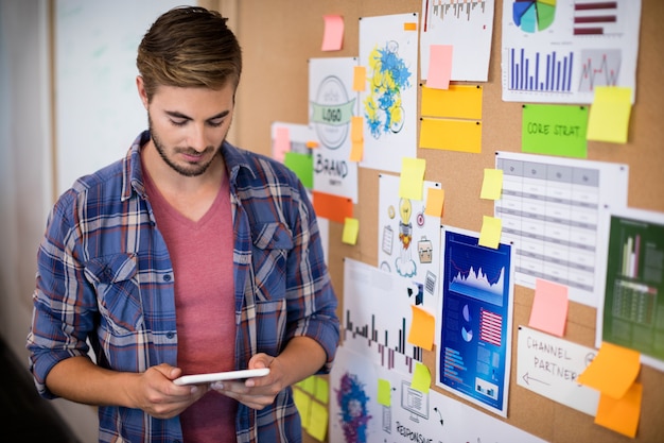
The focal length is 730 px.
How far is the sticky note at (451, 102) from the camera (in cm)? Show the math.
Edge pixels: (420, 101), (482, 103)
Real size ≈ 13.9 cm
Apparent size = √((482 − 420)² + (103 − 101)²) = 62 px
Distance = focal length × real size / apparent size = 730 × 13.9 / 62 = 163.7 cm
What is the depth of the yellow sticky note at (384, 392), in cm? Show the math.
Edge pixels: (383, 379), (383, 406)
Real size ≈ 7.4 cm
Apparent size = 406 − 379 = 27 px
Distance = focal length × real size / apparent size = 730 × 7.4 / 27 = 200.1 cm
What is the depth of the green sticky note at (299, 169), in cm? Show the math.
Edge pixels: (308, 153), (308, 189)
Real size ≈ 11.0 cm
Apparent size = 189 − 153 = 36 px
Distance = focal length × real size / apparent size = 730 × 11.0 / 36 = 223.1 cm
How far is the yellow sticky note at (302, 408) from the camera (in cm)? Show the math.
Edge pixels: (297, 387), (307, 428)
Real size ≈ 13.6 cm
Apparent size = √((307 − 297)² + (428 − 387)²) = 42 px
Distance = focal length × real size / apparent size = 730 × 13.6 / 42 = 236.4 cm
